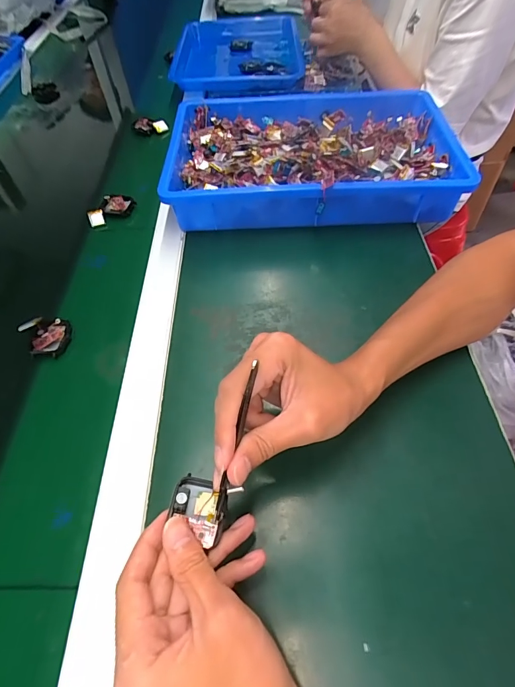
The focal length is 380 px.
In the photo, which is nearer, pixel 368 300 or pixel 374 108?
pixel 368 300

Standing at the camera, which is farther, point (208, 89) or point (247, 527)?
point (208, 89)

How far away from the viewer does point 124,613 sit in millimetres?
204

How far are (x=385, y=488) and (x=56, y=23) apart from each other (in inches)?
57.89

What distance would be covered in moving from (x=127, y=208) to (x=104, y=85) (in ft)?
3.806

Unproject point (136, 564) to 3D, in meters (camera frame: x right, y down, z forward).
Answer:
(-0.072, 0.131, 0.224)

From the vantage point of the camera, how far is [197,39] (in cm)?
84.6

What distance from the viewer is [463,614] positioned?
0.253m

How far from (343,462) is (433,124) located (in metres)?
0.480

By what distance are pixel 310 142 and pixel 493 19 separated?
1.108 feet

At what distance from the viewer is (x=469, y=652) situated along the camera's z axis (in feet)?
0.793

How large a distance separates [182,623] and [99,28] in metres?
1.390

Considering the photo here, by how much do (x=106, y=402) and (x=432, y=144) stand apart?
20.51 inches

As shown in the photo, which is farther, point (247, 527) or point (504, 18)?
point (504, 18)

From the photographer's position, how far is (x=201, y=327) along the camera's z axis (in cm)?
40.0

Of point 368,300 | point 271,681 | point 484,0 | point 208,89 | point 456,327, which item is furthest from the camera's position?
point 208,89

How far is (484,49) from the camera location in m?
0.570

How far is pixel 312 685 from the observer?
0.770 feet

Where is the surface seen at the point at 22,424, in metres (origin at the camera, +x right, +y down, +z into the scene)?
(-0.213, 0.074, 0.345)

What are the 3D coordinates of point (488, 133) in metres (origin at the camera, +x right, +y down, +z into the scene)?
(0.450, -0.410, 0.739)

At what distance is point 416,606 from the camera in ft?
0.845

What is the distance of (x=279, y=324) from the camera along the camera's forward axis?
0.398 m

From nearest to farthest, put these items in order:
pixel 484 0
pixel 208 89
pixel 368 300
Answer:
pixel 368 300
pixel 484 0
pixel 208 89
